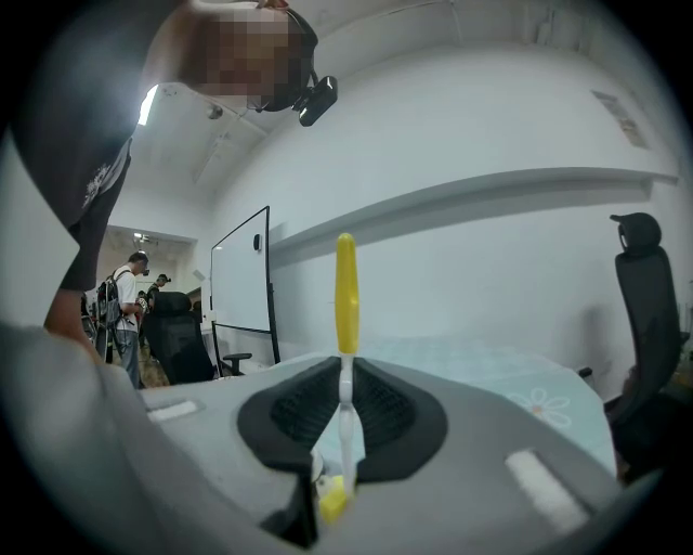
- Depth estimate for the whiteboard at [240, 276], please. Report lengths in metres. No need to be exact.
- Roughly 1.34 m from the viewpoint.
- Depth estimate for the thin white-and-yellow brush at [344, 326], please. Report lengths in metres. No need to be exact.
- Roughly 0.11 m from the viewpoint.
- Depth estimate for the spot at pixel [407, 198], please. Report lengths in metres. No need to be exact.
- Roughly 0.89 m from the viewpoint.
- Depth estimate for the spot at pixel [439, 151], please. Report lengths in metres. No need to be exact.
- Roughly 0.75 m from the viewpoint.
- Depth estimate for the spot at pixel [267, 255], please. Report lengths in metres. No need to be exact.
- Roughly 1.16 m from the viewpoint.
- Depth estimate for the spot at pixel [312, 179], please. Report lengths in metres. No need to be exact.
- Roughly 1.20 m from the viewpoint.
